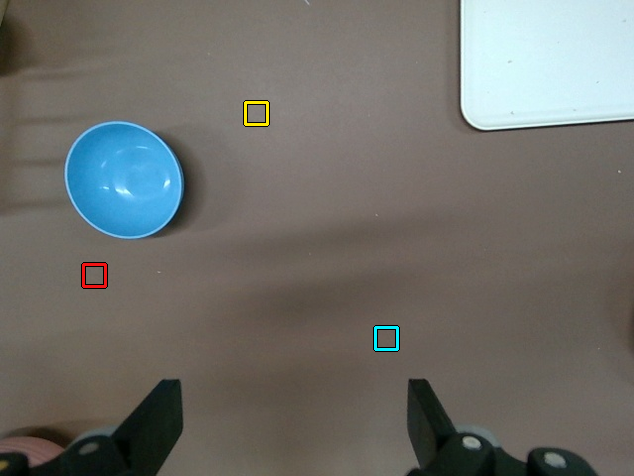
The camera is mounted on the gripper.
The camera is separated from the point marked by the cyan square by 0.538 meters.
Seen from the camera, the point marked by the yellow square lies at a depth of 0.474 meters.
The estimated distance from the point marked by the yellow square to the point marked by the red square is 0.307 meters.
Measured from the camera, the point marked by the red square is 0.516 meters away.
